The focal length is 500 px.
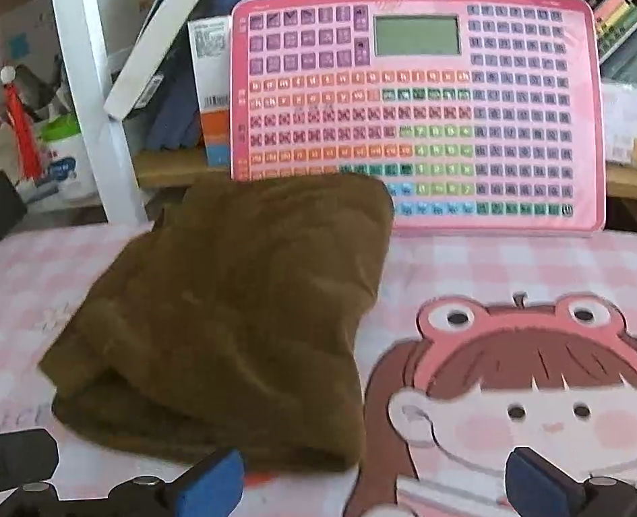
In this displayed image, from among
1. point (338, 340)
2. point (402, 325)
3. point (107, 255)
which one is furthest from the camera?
point (107, 255)

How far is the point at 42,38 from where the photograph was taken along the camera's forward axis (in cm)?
71.7

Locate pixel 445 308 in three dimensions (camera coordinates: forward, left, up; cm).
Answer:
(32.0, -8.3, -3.2)

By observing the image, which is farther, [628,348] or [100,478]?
[628,348]

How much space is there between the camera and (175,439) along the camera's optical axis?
0.741ft

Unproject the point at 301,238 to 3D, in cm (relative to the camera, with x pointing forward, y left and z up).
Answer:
(28.3, 1.0, 1.1)

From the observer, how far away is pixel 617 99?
0.386 metres

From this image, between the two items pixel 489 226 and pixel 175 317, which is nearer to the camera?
pixel 175 317

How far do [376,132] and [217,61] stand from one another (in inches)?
6.25

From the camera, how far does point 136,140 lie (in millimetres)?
522

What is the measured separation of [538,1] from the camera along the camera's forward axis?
36.6cm

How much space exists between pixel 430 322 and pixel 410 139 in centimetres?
16.2

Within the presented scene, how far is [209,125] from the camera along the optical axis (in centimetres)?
45.7

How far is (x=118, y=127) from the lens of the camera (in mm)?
460

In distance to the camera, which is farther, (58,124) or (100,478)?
(58,124)

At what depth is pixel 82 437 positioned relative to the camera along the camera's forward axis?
0.843 feet

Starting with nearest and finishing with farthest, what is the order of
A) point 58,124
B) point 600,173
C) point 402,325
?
point 402,325 < point 600,173 < point 58,124

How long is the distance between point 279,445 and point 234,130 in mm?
285

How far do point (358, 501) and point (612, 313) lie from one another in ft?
0.703

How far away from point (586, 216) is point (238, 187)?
27.9cm

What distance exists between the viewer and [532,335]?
28.7 cm

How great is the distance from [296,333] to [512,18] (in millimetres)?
326

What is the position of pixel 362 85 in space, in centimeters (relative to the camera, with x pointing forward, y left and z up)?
(39.7, -3.3, 14.3)
